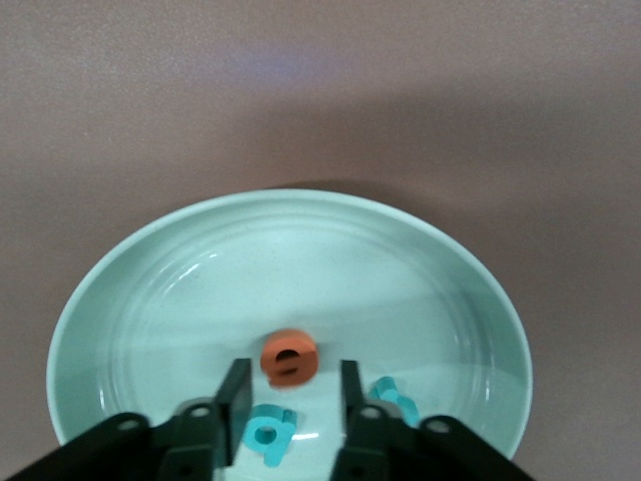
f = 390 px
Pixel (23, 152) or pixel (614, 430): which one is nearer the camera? Closer: pixel (23, 152)
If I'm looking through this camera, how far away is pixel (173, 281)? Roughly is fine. Around 16 cm.
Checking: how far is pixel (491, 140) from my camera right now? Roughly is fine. Depth: 15 cm.
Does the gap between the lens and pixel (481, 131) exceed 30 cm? no
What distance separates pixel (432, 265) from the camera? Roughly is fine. The depth is 15 cm.
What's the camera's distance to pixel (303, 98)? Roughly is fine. Looks like 14 cm.
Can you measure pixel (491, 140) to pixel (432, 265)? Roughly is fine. Roughly 5 cm in a straight line.
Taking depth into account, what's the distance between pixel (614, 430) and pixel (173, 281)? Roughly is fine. About 24 cm apart.
